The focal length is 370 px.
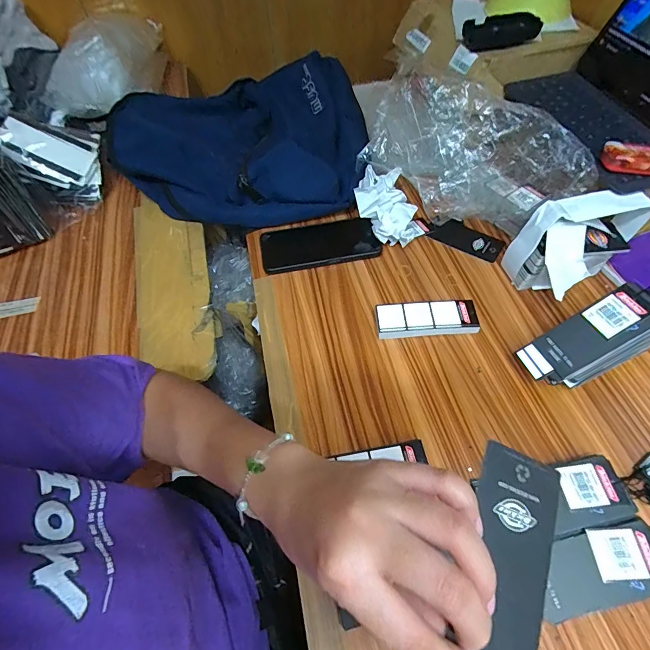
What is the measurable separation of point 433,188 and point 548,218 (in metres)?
0.14

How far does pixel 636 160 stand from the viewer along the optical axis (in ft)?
1.40

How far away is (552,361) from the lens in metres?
0.38

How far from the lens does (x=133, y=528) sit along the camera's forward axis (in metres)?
0.24

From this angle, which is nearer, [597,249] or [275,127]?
[597,249]

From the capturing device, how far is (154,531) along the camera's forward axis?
24.8 centimetres

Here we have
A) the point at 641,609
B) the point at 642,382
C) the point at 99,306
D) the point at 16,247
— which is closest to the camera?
the point at 641,609

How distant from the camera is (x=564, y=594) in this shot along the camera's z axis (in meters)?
0.30

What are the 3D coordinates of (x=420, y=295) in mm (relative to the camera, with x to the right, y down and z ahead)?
(127, -39, 490)

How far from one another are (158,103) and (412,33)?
478 millimetres

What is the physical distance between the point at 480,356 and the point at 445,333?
4.7 cm

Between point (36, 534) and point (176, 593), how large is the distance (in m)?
0.10

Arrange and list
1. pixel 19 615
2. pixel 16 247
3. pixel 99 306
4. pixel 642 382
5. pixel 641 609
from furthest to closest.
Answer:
pixel 16 247 > pixel 99 306 > pixel 642 382 > pixel 641 609 > pixel 19 615

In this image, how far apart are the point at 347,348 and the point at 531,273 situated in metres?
0.25

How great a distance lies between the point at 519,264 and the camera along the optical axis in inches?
18.34

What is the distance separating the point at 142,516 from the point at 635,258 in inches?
25.07

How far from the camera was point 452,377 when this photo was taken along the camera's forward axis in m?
0.43

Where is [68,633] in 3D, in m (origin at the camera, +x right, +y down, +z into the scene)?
(-0.128, 0.154, 0.184)

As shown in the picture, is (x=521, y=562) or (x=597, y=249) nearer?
(x=521, y=562)

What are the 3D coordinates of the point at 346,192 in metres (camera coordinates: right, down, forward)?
(0.033, -0.200, 0.556)

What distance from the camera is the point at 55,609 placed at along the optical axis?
18.2cm

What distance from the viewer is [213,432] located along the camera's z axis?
27.4cm

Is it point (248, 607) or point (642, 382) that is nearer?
point (248, 607)
